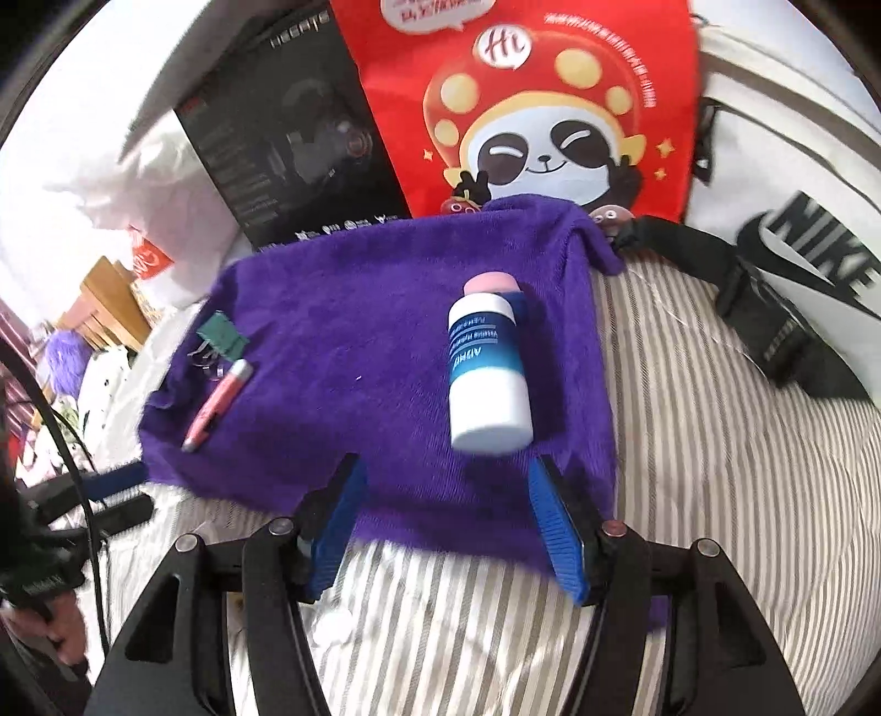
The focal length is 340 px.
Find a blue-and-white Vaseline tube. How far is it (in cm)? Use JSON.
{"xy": [490, 418], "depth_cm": 13.3}
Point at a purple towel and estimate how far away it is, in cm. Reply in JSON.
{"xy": [344, 316], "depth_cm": 24.0}
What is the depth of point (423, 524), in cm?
14.4
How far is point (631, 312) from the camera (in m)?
0.192
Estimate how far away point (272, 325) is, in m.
0.262
